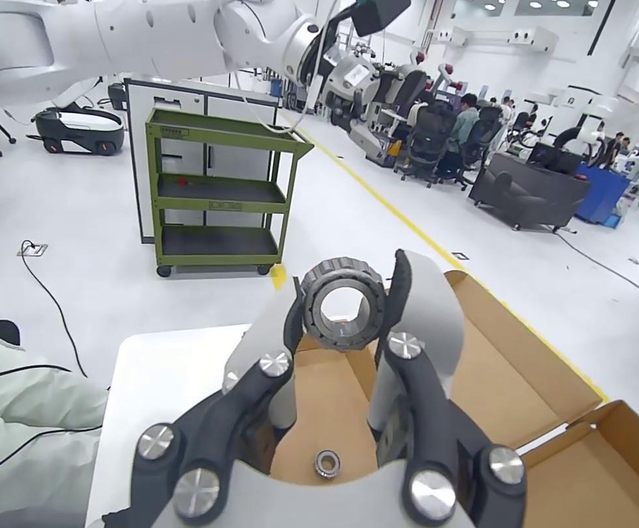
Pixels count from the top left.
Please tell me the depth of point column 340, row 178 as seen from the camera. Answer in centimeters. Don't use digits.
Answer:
three hundred two centimetres
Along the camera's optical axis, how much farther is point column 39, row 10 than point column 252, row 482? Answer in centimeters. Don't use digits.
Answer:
twenty-seven centimetres
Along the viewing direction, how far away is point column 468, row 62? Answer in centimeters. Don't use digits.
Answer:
five hundred forty-three centimetres
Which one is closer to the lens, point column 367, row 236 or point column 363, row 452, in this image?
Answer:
point column 363, row 452
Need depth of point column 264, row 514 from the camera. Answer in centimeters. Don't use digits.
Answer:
five centimetres
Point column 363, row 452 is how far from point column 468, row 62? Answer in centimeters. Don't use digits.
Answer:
six hundred eighty-two centimetres
